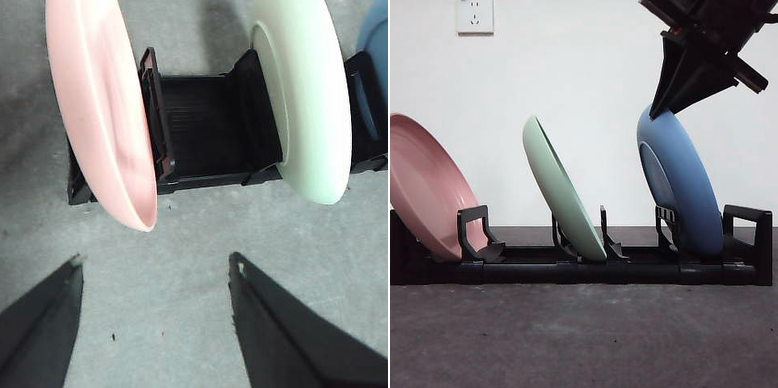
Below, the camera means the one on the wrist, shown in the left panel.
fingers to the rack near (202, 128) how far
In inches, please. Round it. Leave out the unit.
12
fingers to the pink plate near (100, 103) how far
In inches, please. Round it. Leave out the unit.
4
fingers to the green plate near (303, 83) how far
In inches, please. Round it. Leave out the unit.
8
